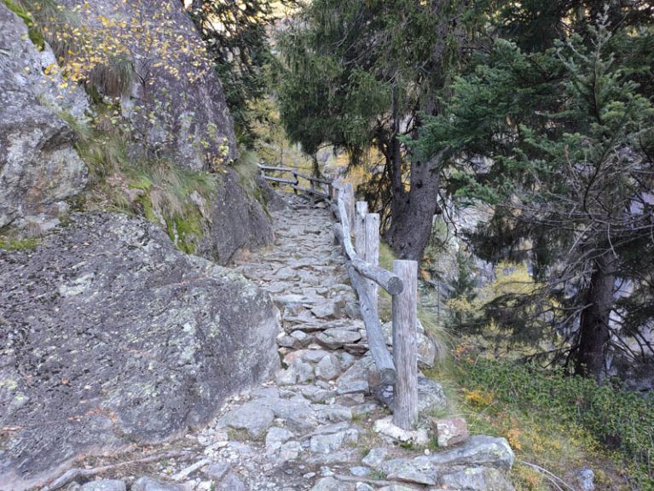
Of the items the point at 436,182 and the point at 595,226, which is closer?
the point at 595,226

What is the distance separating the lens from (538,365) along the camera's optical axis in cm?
617

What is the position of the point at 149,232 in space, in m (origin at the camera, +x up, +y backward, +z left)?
(0.14, -4.30, 1.90)

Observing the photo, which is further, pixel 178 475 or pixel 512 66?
pixel 512 66

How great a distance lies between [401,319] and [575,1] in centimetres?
537

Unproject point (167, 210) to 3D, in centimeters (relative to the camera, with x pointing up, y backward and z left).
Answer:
(48, -557, 221)

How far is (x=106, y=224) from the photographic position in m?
4.15

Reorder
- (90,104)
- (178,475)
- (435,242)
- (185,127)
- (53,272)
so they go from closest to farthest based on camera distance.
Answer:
(178,475)
(53,272)
(90,104)
(185,127)
(435,242)

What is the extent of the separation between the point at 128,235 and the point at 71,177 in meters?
0.90

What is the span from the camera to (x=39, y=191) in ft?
13.0

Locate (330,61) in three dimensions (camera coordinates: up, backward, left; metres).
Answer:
(3.73, -8.17, -0.07)

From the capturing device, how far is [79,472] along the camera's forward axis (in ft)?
8.34

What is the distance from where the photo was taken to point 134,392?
308 centimetres

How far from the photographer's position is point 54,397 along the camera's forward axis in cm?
285

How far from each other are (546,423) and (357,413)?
206 cm

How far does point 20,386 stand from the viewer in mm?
2784

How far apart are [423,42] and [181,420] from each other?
7.36m

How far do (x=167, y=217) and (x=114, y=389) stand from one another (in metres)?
2.95

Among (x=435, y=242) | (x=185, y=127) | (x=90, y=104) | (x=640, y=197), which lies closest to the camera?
(x=640, y=197)

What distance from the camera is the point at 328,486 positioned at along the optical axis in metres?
2.70

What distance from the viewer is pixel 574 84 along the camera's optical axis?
11.2 feet

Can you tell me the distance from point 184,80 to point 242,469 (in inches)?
261

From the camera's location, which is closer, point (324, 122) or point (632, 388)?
point (632, 388)
